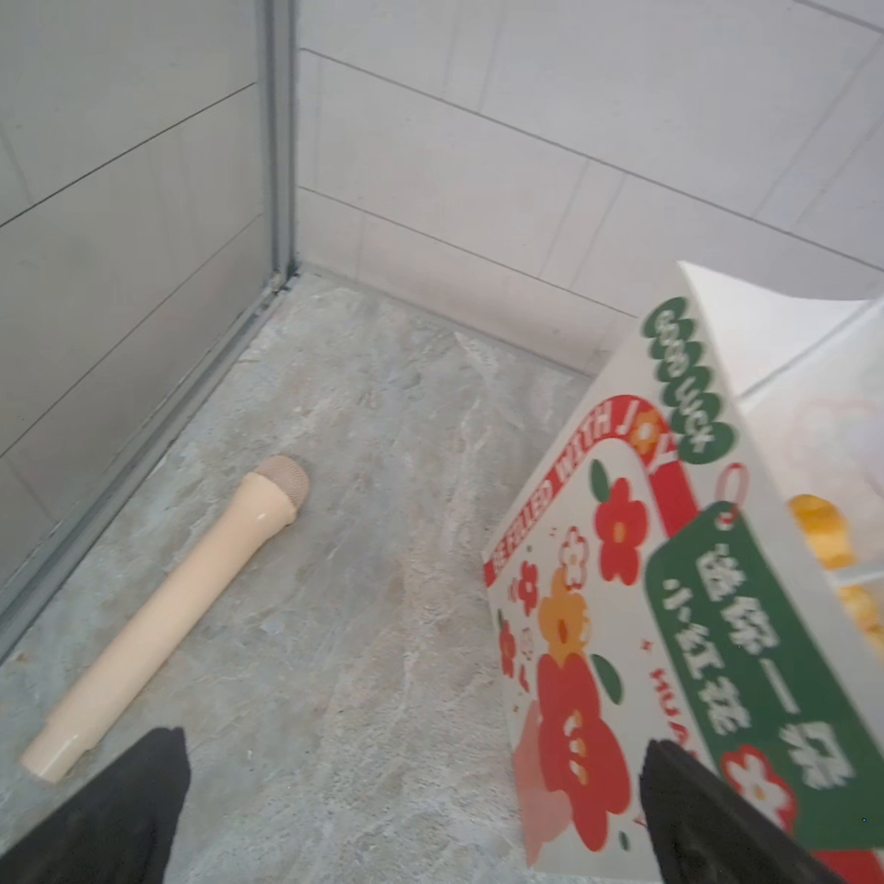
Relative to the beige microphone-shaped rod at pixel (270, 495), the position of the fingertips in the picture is lower.
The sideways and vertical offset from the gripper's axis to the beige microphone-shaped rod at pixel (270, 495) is 10 centimetres to the left and 9 centimetres down.
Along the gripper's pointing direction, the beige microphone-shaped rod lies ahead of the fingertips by 26 centimetres.
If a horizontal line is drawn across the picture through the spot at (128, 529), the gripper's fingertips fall below it.
